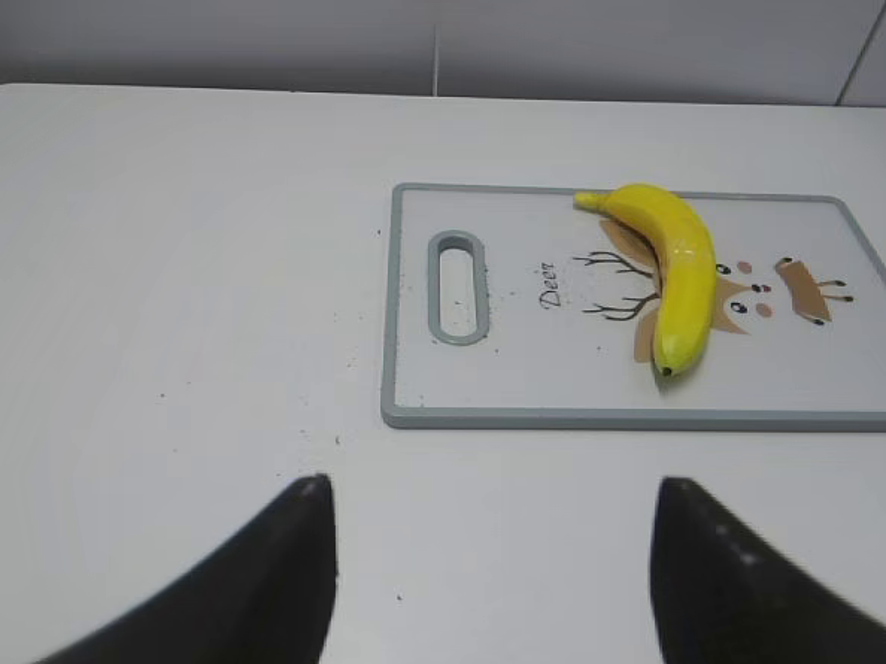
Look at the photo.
hand lateral shift for the plastic banana @ 674,278 - 12 centimeters right.
the cutting board @ 448,406 distance from lens - 43 centimeters.
lateral move to align with the cutting board @ 448,406 - 2 centimeters left.
